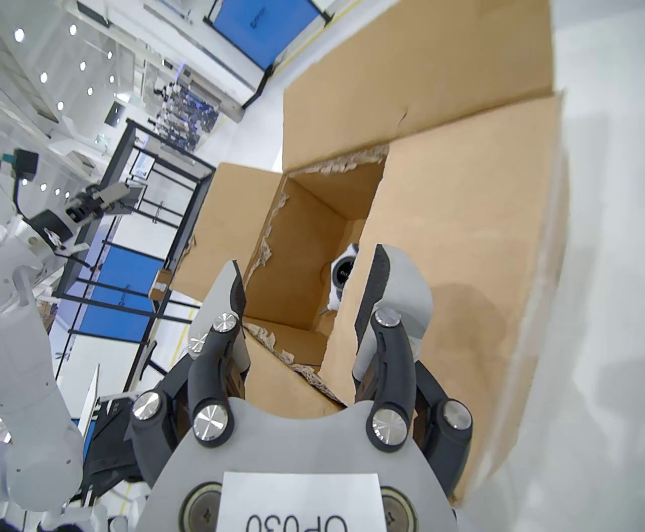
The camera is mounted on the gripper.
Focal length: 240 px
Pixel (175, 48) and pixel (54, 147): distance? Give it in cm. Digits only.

311.5

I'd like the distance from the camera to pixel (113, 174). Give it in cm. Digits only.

98.2

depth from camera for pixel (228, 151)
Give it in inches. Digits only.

158.4

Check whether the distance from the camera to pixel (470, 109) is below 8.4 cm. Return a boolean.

False

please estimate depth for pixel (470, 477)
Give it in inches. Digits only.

4.1

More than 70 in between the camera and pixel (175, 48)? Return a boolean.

True

